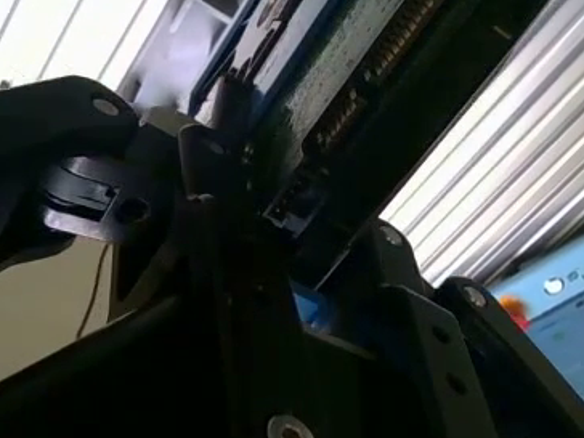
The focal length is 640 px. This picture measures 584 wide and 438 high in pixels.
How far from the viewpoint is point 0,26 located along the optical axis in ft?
1.53

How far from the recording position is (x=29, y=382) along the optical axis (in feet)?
0.23

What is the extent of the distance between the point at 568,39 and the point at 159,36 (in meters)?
0.31

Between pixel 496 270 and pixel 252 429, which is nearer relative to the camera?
pixel 252 429

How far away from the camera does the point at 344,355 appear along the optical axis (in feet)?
0.32

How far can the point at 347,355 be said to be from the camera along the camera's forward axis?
0.10 m

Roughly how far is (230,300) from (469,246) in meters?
0.53

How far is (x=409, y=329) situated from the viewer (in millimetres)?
98

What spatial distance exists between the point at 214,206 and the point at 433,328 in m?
0.04

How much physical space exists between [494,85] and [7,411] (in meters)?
0.49

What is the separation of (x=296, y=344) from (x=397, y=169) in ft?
0.15

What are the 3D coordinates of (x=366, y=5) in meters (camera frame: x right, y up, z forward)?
(0.014, 0.041, 0.121)

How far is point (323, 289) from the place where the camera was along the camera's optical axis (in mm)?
128

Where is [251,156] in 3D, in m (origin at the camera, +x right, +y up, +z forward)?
(-0.009, 0.013, 0.135)

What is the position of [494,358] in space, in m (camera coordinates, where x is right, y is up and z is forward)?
(0.034, -0.023, 0.112)

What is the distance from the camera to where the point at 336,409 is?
0.09 meters

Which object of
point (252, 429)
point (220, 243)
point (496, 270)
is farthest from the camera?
point (496, 270)

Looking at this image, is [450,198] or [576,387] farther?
[576,387]

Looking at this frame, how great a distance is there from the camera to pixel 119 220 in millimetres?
110

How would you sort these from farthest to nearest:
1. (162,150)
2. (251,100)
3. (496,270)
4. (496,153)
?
(496,270), (496,153), (251,100), (162,150)

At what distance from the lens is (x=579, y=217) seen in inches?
22.47

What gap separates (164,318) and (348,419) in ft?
0.09

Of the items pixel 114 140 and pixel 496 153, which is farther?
pixel 496 153
